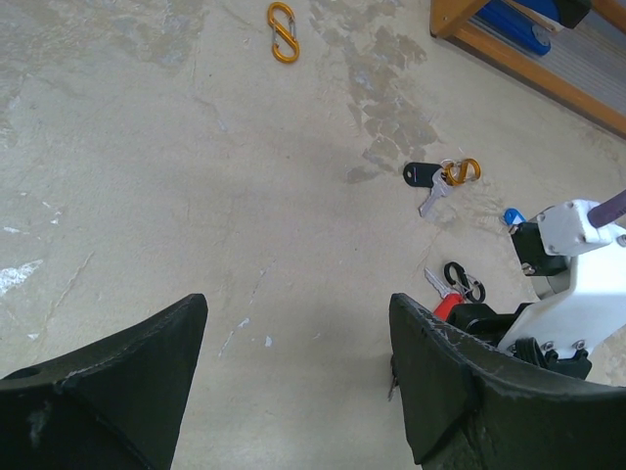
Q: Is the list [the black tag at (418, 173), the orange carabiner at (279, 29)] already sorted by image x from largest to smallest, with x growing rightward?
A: yes
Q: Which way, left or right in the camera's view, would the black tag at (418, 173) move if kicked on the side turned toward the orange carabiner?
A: right
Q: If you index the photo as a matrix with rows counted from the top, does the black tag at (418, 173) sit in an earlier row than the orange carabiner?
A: no
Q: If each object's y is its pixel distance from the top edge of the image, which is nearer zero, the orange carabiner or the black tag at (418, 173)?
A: the orange carabiner
